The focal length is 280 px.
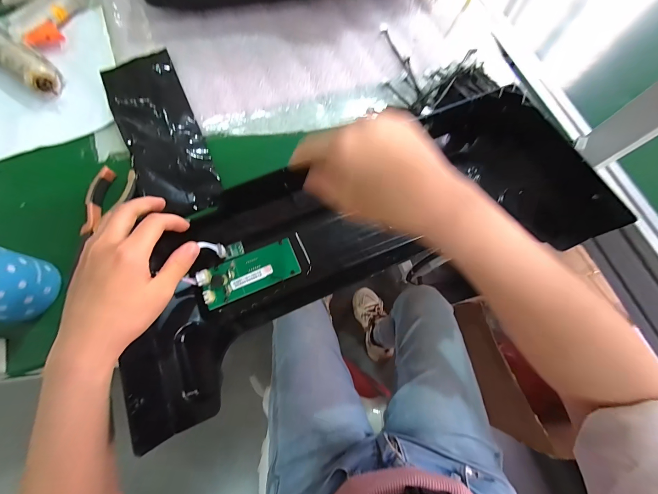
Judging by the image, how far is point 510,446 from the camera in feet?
2.49

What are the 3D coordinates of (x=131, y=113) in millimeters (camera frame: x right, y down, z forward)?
(-270, -182, 382)

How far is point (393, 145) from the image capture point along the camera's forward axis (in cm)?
18.6

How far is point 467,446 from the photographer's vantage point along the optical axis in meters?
0.44

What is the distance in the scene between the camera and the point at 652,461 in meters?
0.17

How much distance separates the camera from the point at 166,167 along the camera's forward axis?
363 millimetres

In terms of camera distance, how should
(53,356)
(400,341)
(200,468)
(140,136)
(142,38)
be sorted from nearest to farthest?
(53,356) < (140,136) < (142,38) < (400,341) < (200,468)

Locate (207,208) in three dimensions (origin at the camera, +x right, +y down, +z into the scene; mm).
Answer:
(-157, -50, 361)

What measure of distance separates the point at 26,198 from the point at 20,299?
157 millimetres

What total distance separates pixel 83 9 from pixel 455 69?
1.971 feet

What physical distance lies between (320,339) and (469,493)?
12.00 inches

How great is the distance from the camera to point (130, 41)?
0.44 meters

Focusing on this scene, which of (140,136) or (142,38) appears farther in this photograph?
(142,38)

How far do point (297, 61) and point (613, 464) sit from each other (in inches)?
21.74

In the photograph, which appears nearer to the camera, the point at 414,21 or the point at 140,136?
the point at 140,136

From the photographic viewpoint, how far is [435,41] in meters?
0.46

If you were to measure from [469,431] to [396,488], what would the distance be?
187mm

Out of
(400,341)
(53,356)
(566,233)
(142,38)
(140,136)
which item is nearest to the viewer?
(53,356)

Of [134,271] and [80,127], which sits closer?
[134,271]

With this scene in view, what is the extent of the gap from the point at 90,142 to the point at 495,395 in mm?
1092

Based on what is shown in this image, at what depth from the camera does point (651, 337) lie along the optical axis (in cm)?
40.0

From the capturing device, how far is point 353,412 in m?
0.49

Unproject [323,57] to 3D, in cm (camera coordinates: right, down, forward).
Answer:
(-0.8, -29.7, 43.8)
